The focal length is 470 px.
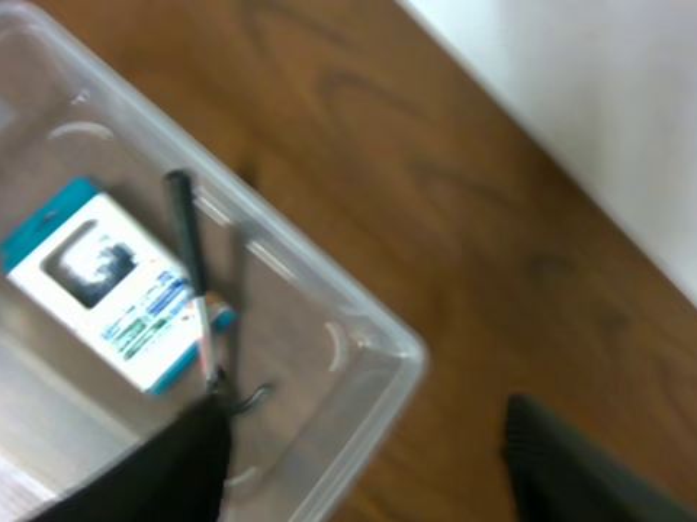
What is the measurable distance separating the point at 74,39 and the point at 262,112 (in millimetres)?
145

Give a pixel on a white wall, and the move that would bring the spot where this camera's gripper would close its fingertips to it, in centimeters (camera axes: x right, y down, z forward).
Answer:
(690,131), offset (23.1, -12.4, 21.7)

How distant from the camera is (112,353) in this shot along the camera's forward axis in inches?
12.60

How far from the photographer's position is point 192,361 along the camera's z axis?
0.353m

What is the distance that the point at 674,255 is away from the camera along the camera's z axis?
42.3cm

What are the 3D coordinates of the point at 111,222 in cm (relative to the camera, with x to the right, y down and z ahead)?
(-16.5, -2.7, 33.2)

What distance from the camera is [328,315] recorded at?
378 mm

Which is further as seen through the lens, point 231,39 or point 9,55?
point 231,39

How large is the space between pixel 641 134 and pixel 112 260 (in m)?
0.393

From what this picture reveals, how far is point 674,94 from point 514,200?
0.489 feet

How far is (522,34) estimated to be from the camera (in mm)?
350

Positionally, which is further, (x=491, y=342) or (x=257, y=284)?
(x=491, y=342)

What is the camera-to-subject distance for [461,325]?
15.80 inches

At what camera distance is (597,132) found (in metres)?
0.372

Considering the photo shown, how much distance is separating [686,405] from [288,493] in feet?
1.261

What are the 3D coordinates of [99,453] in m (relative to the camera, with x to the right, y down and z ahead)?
(-0.175, 0.135, 0.335)

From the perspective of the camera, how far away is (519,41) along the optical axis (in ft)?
1.168
